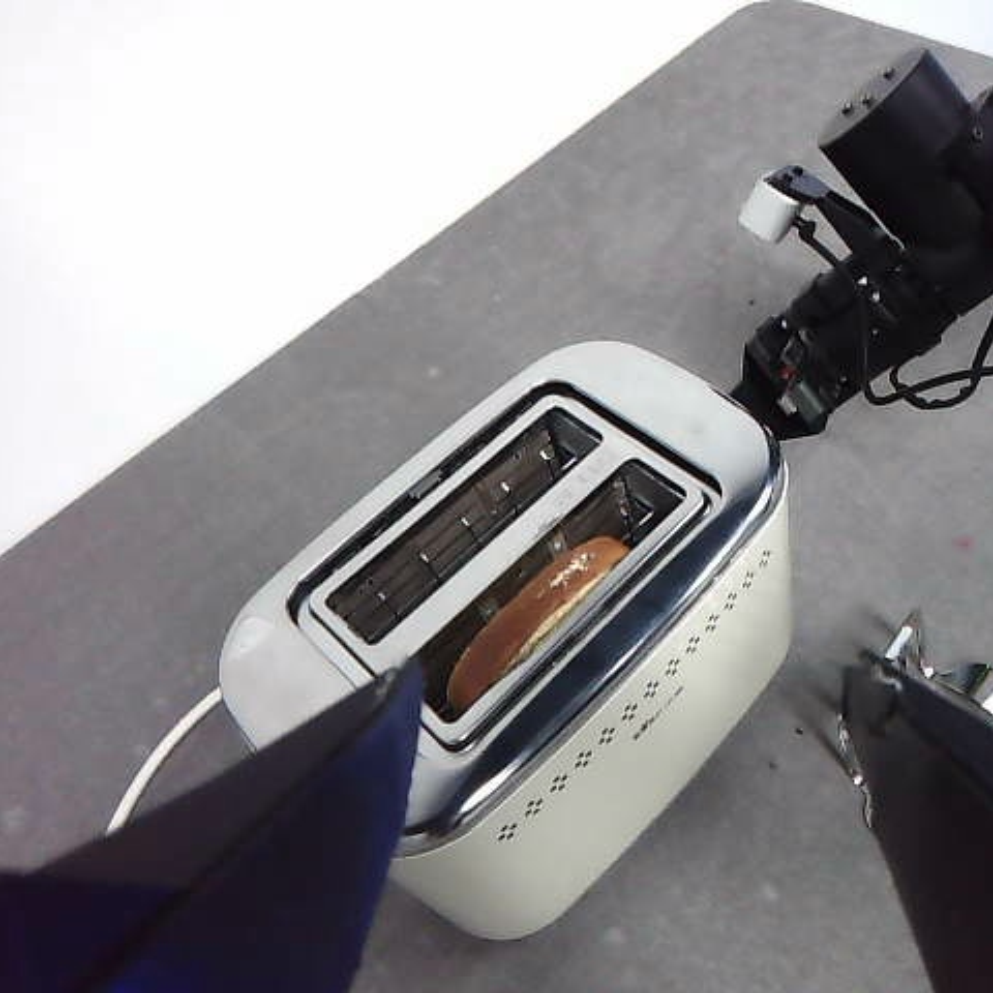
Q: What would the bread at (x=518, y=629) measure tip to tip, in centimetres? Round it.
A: 10 centimetres
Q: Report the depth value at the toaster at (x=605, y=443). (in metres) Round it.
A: 0.44 metres
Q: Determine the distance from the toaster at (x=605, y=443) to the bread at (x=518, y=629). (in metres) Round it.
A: 0.10 metres
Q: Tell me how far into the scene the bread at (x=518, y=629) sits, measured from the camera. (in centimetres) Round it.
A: 39 centimetres
